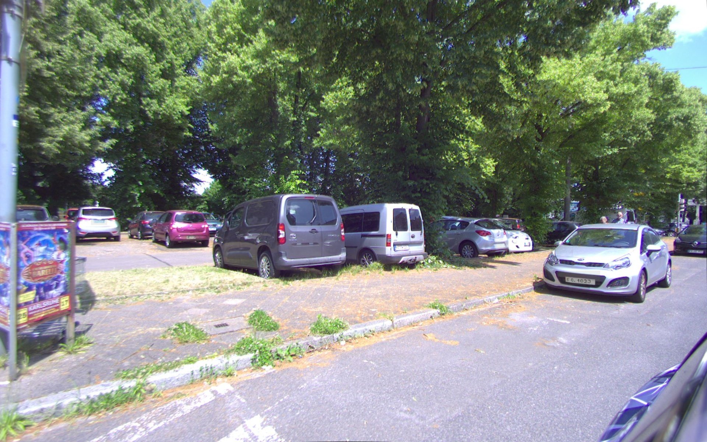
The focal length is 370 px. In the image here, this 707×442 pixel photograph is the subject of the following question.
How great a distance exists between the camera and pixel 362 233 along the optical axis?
9.47 meters

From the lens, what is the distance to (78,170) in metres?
29.1

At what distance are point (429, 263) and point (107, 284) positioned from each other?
7.22 metres

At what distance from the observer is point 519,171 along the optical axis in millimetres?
17325

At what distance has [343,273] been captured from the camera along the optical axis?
26.5 feet

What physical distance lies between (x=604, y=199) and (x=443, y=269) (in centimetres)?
1898

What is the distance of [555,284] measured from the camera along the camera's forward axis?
25.0ft

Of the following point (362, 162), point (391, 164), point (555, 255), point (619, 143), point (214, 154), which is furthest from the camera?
point (214, 154)

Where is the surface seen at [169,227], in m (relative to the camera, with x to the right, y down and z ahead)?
(-7.07, 0.41, 14.43)

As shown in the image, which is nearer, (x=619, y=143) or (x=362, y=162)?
(x=362, y=162)

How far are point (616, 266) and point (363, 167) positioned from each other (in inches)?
256

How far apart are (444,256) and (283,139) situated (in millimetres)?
12906

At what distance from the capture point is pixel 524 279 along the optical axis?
8622mm

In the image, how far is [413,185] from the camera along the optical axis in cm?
1129

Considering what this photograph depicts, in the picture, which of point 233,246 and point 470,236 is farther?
point 470,236

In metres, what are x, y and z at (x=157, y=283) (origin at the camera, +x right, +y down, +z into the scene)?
(-3.44, 1.14, 6.56)

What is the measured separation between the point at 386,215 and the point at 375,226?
0.67m

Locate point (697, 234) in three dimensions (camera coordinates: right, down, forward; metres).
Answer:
(16.13, 0.76, 16.89)

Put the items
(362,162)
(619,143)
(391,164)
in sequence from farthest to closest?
1. (619,143)
2. (362,162)
3. (391,164)

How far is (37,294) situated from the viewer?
535 centimetres

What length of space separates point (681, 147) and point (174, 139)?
36.4 meters

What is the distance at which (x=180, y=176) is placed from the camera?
120 feet

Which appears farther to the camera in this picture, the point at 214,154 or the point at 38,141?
the point at 214,154
